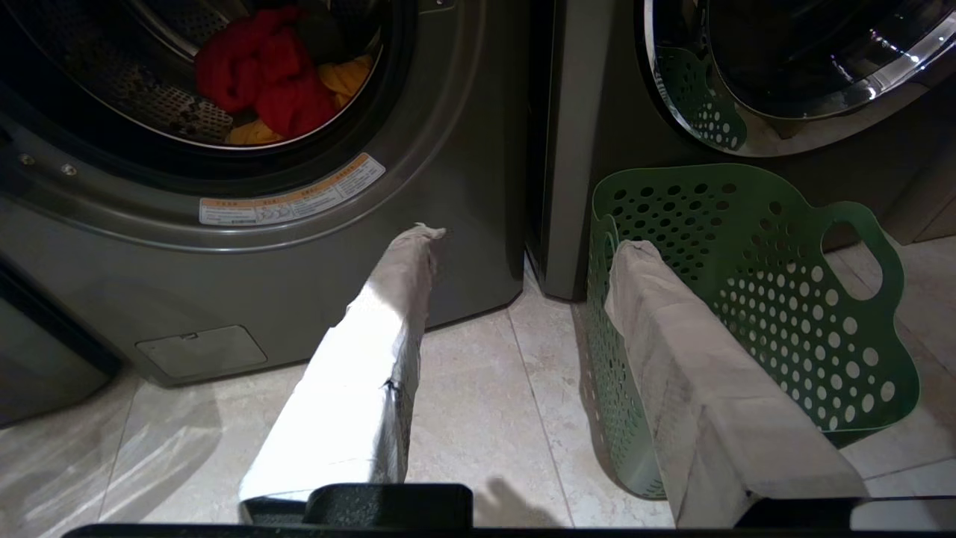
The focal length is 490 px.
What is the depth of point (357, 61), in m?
0.709
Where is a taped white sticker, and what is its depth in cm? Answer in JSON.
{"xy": [240, 211], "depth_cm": 61.1}
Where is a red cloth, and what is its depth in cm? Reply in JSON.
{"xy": [254, 64], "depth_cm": 68.0}
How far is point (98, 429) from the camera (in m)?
0.803
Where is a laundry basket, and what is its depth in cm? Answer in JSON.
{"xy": [732, 225], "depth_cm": 71.5}
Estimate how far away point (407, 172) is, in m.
0.626
